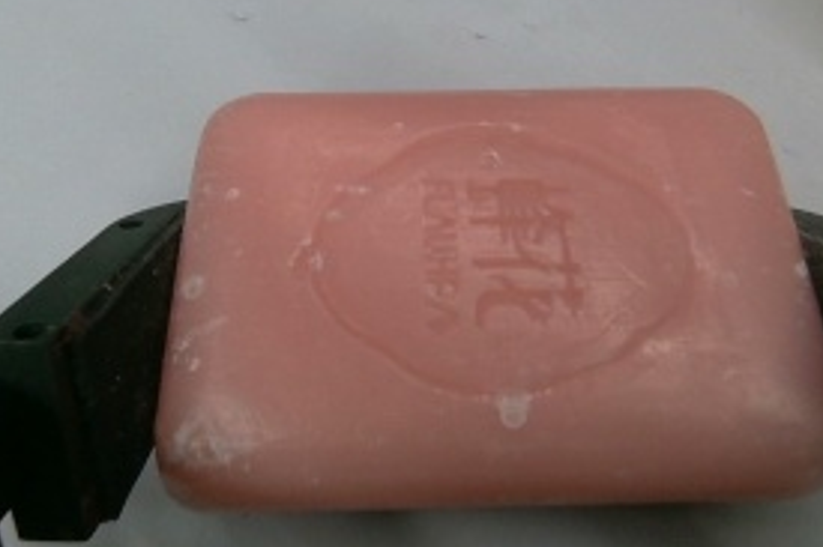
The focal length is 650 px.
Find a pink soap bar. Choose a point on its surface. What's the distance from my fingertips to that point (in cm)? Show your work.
Where the fingertips would meet: pixel (469, 252), depth ≈ 11.2 cm
Pink soap bar: pixel (495, 318), depth ≈ 6.7 cm
Forward = object depth - fingertip depth = 6.7 - 11.2 = -4.5 cm
Right of the fingertips ≈ -0.1 cm
Down from the fingertips ≈ 0.4 cm
Straight-line distance = √(forward² + right² + down²) = √((-4.5)² + (-0.1)² + 0.4²) = 4.5 cm
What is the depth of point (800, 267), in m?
0.07
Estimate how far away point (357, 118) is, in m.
0.08
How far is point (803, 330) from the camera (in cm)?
6.9
